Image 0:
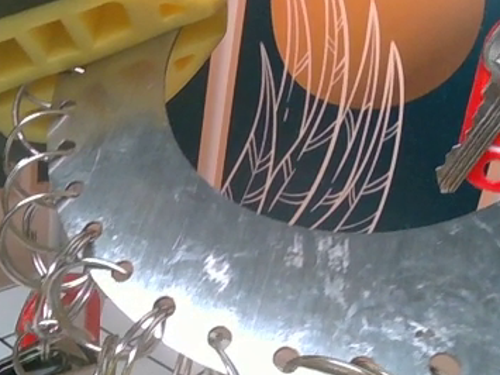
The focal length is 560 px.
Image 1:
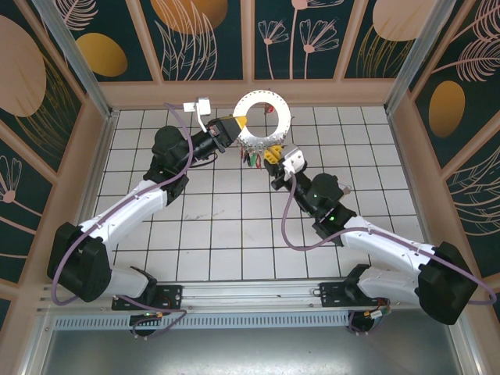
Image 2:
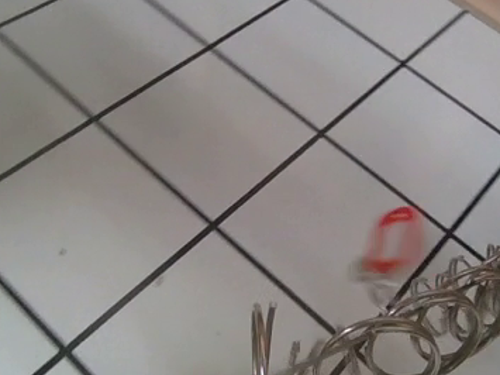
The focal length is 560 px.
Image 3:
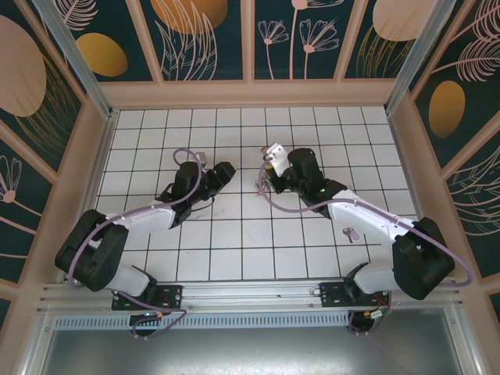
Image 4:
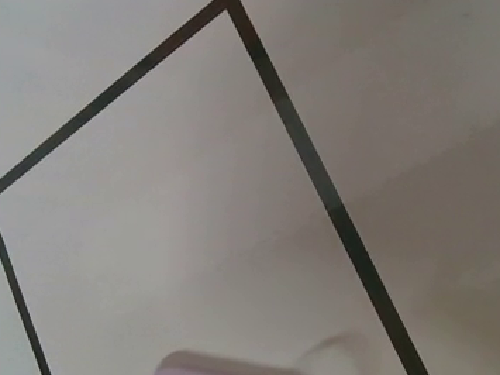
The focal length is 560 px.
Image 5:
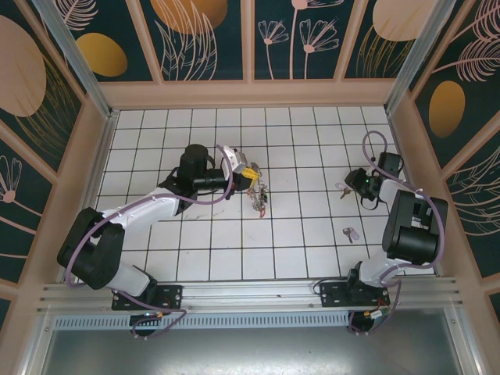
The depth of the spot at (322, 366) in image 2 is 27 cm.
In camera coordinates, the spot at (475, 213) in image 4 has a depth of 10 cm.
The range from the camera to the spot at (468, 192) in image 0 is 54 cm.
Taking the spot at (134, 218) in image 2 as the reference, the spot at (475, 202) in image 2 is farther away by 5 cm.
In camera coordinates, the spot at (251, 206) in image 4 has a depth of 13 cm.
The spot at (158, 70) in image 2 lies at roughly 37 cm from the camera.
